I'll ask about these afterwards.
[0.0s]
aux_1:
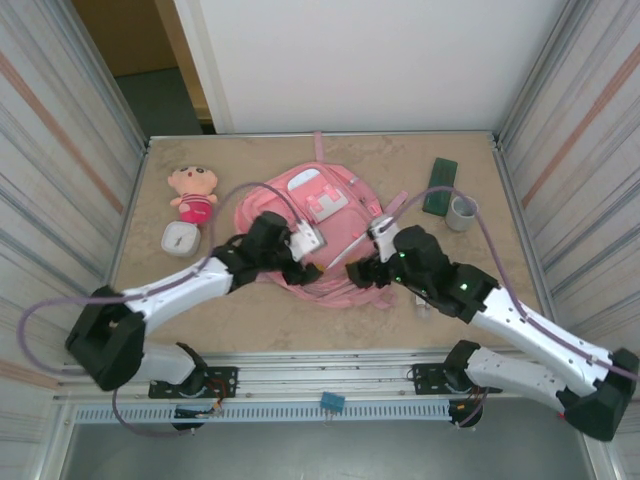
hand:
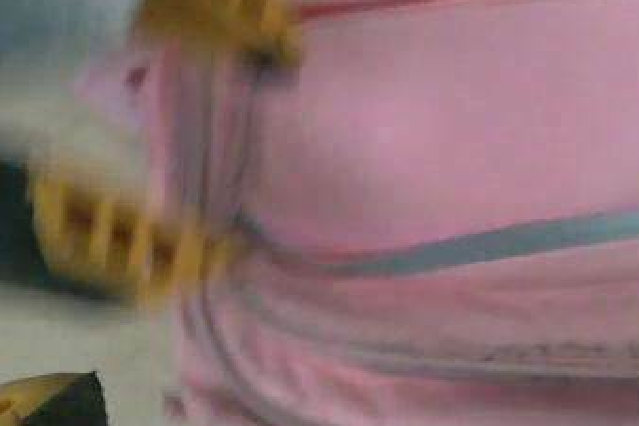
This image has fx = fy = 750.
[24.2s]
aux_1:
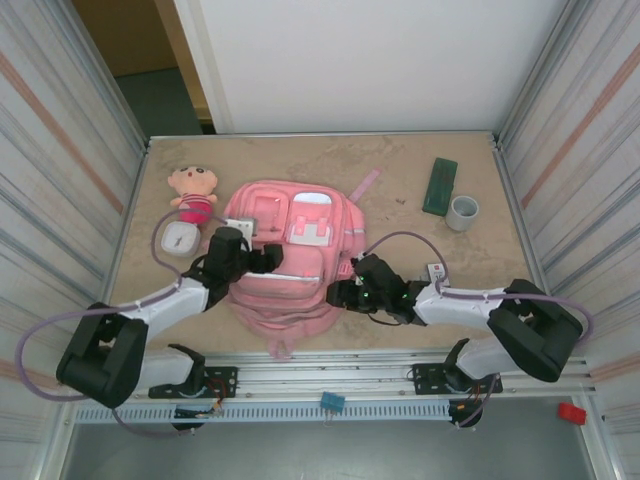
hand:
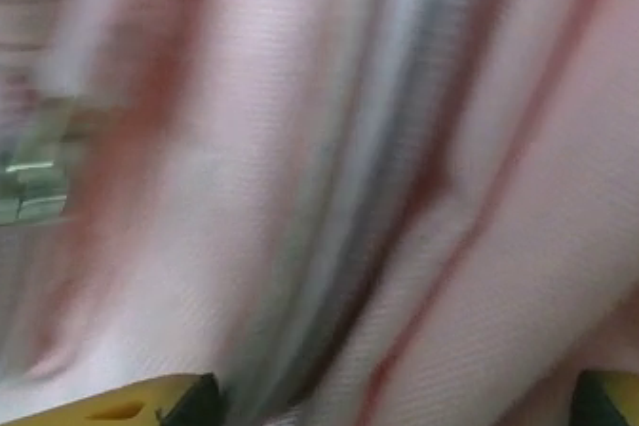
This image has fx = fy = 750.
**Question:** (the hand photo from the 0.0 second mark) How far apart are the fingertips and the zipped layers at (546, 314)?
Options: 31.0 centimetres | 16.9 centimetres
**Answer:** 16.9 centimetres

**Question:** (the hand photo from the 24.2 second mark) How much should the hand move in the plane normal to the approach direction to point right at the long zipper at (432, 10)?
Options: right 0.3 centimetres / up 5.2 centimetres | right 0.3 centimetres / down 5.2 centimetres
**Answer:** right 0.3 centimetres / up 5.2 centimetres

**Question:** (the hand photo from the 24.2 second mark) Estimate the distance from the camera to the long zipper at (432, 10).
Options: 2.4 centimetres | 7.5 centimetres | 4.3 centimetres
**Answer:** 7.5 centimetres

